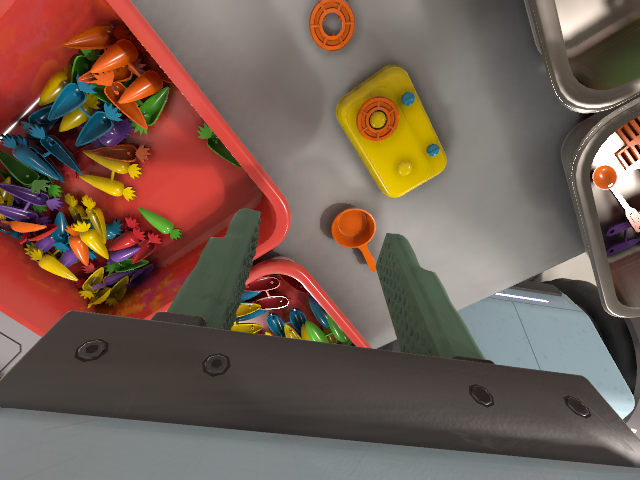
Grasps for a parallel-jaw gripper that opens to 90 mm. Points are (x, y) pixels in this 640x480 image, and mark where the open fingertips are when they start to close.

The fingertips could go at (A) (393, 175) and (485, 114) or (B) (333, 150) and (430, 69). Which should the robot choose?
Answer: B

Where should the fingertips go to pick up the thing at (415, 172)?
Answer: [[350, 164], [437, 106]]

